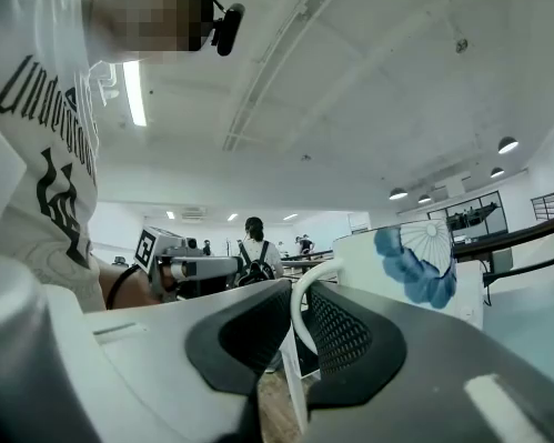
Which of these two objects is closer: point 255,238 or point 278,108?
point 255,238

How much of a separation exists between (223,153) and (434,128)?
5253 millimetres

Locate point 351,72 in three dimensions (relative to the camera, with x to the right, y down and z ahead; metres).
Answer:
(1.085, -2.293, 1.827)

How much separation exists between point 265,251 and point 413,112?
404.6cm

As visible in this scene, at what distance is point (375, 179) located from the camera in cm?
509.6

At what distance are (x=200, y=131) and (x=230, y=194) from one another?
4.664 ft

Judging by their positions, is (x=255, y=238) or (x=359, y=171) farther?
(x=359, y=171)

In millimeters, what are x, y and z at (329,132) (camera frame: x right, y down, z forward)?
(1121, -1962, 3255)

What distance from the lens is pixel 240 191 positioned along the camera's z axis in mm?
3668

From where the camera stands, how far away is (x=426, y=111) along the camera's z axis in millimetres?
2303

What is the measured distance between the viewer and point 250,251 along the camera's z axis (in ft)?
5.106

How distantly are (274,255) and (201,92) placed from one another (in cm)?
261.7

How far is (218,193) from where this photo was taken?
11.412 ft

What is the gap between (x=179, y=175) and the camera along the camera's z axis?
3146mm

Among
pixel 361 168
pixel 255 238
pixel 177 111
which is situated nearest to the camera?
pixel 255 238

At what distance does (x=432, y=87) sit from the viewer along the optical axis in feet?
5.569

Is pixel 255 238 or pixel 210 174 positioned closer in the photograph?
pixel 255 238

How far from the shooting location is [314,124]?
303.4cm

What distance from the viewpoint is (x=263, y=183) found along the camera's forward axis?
386.2 centimetres

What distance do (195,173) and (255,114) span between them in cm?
168.8

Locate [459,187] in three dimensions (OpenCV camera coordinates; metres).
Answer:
(6.312, -1.027, 3.753)

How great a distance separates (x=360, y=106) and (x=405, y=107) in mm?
1064

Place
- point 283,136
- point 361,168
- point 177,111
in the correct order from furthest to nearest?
point 361,168
point 283,136
point 177,111
